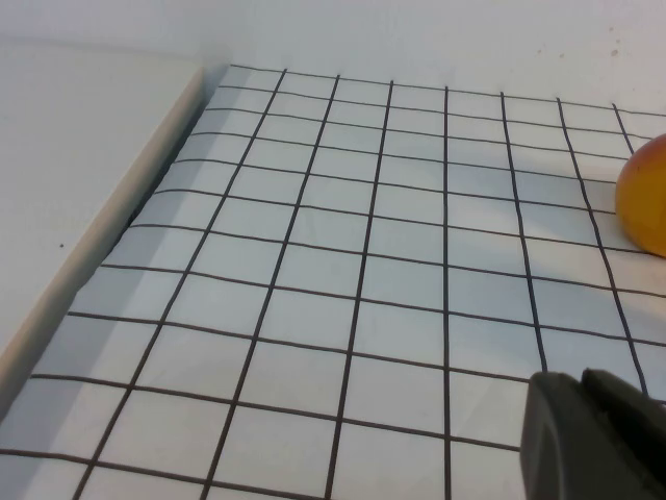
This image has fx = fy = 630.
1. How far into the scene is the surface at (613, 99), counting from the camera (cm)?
49.3 centimetres
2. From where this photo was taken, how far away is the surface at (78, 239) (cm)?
33.1 centimetres
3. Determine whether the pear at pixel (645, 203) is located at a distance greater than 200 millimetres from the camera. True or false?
true
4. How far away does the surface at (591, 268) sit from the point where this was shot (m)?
0.345 metres
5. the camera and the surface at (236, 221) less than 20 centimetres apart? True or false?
false
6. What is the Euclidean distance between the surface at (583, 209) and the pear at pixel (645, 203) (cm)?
4.4 centimetres
